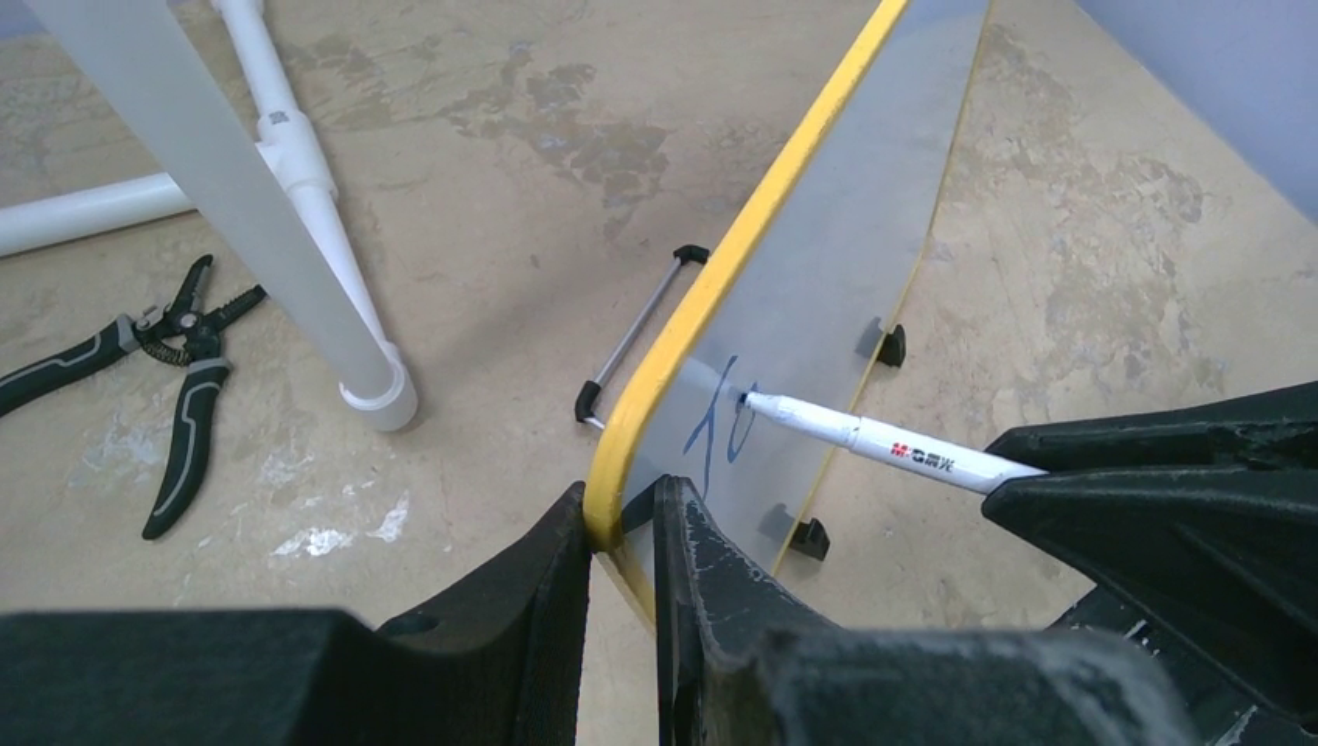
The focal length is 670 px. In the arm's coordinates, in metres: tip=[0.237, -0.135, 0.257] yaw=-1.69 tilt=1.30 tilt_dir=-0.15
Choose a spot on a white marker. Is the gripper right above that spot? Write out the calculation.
White marker: at (913, 451)
Spot straight below the gripper: (633, 488)
Gap right in the picture ≈ 0.068 m
Gap up in the picture ≈ 0.013 m
Picture right, in the arm's axes = (cos(yaw), sin(yaw)) = (cos(-1.69), sin(-1.69)) = (-0.119, -0.993)
Picture up, in the arm's axes = (-sin(yaw), cos(yaw)) = (0.993, -0.119)
Move = gap right × picture right + gap up × picture up = 0.068 × (-0.119, -0.993) + 0.013 × (0.993, -0.119) = (0.005, -0.069) m
Goal = tip + move = (0.237, -0.135) + (0.005, -0.069) = (0.242, -0.204) m
Length of the move = √(0.005² + (-0.069)²) = 0.069 m
Lined up (within 0.02 m)? 0.069 ≥ 0.02, so no
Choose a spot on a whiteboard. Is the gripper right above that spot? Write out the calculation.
Whiteboard: at (807, 271)
Spot straight below the gripper: (633, 488)
Gap right in the picture ≈ 0.048 m
Gap up in the picture ≈ 0.069 m
Picture right, in the arm's axes = (cos(yaw), sin(yaw)) = (cos(-1.69), sin(-1.69)) = (-0.119, -0.993)
Picture up, in the arm's axes = (-sin(yaw), cos(yaw)) = (0.993, -0.119)
Move = gap right × picture right + gap up × picture up = 0.048 × (-0.119, -0.993) + 0.069 × (0.993, -0.119) = (0.063, -0.056) m
Goal = tip + move = (0.237, -0.135) + (0.063, -0.056) = (0.300, -0.191) m
Length of the move = √(0.063² + (-0.056)²) = 0.084 m
Lined up (within 0.02 m)? 0.084 ≥ 0.02, so no
